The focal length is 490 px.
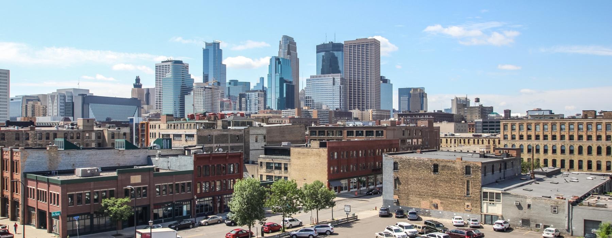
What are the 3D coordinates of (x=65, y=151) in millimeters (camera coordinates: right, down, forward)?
(-35259, 4809, 71938)

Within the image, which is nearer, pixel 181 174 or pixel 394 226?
pixel 394 226

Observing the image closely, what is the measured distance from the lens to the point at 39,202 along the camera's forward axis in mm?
64875

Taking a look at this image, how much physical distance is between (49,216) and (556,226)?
2491 inches

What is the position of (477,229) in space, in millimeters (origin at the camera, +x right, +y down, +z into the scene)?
(22019, 14235, 63125)

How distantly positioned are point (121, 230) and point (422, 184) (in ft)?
141

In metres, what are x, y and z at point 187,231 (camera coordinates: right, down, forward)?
(-15.57, 14.77, 64.31)

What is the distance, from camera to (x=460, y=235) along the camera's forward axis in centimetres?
5781

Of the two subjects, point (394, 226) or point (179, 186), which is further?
point (179, 186)

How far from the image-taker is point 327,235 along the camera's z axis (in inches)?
2386

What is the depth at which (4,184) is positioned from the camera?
73125 millimetres

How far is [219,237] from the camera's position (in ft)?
198

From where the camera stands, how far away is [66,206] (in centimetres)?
6009

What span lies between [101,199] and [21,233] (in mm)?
11512

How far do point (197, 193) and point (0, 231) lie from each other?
2574 cm

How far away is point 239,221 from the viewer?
58375 mm

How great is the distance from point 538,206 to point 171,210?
162 ft

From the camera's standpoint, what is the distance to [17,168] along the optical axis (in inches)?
2721

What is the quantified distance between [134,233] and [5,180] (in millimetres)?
30140
